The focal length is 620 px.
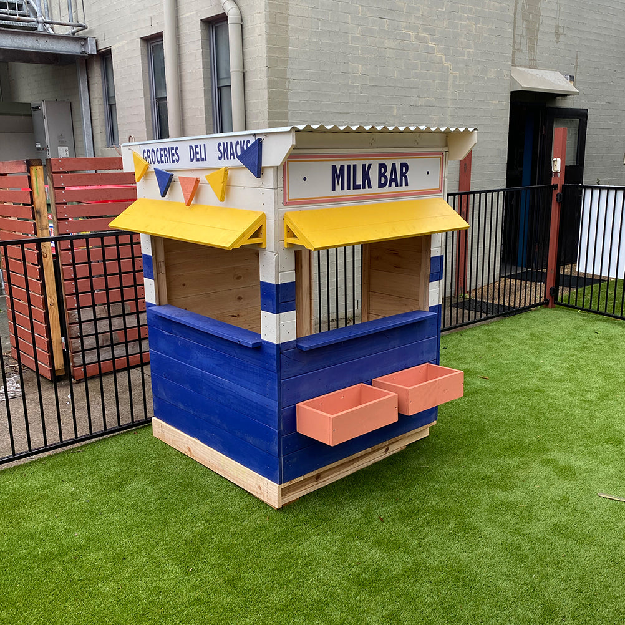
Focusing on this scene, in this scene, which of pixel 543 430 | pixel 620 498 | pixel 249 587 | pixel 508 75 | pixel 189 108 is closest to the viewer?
pixel 249 587

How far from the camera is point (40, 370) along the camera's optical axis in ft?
19.4

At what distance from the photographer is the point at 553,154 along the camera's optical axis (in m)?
7.80

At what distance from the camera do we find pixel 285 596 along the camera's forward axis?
2930 mm

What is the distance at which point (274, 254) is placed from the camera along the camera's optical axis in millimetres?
3316

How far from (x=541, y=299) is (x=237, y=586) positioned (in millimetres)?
6589

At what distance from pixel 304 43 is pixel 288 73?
0.38 meters

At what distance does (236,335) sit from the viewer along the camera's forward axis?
3611mm

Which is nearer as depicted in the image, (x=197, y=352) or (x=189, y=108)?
(x=197, y=352)

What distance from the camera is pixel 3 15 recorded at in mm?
8180

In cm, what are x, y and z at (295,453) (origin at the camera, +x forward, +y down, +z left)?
(362, 82, 10)

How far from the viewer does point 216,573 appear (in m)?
3.09

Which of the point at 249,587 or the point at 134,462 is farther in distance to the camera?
the point at 134,462

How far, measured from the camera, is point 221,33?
6.84 metres

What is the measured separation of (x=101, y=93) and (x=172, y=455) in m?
6.51

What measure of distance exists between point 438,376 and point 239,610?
2.09 metres

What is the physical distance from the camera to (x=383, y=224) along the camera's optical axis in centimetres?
360

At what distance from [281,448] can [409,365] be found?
1176mm

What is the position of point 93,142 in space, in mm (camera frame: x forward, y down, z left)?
(9258, -2536, 3262)

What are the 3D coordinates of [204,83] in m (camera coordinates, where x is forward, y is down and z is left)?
(6.92, -2.55, 1.21)

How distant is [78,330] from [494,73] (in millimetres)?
6380

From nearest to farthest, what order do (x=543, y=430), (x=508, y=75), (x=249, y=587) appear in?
(x=249, y=587) → (x=543, y=430) → (x=508, y=75)

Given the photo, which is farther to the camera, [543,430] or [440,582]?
[543,430]
